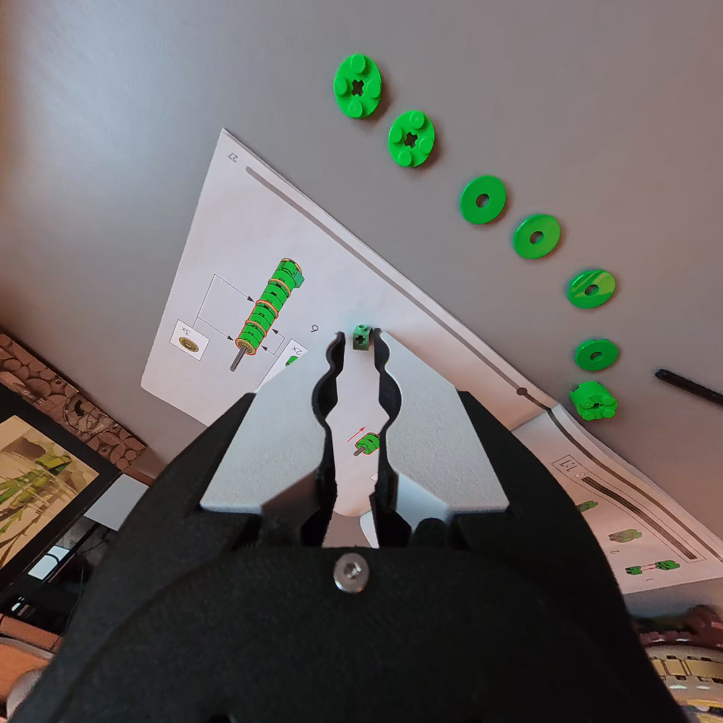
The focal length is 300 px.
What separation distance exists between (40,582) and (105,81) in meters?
1.55

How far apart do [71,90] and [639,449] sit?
0.31 metres

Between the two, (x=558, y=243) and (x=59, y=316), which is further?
(x=59, y=316)

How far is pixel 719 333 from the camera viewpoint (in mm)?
124

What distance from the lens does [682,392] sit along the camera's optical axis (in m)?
0.14

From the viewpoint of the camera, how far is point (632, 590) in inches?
9.23

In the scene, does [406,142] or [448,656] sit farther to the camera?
[406,142]

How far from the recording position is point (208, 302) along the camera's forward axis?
0.16 meters

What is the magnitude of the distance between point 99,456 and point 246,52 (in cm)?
26.5

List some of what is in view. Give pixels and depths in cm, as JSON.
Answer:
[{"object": "grey table", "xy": [508, 78], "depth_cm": 9.5}, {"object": "chunky round green brick", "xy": [593, 400], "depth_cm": 14.1}, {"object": "black axle", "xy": [691, 386], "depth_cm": 13.4}, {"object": "open instruction booklet", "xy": [250, 234], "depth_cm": 13.8}]

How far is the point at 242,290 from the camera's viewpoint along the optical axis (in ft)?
0.51

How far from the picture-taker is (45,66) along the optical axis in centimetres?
11.7

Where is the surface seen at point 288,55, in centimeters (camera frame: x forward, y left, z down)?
(10.2, 2.5, -10.3)

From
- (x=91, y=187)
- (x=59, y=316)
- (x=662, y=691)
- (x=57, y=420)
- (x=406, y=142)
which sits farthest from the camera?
(x=57, y=420)

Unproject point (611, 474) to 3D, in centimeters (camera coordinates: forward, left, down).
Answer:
(16.1, -13.3, 6.0)

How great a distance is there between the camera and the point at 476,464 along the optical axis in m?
0.07

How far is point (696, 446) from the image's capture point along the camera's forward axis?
15.5 centimetres

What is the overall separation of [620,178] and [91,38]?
194mm
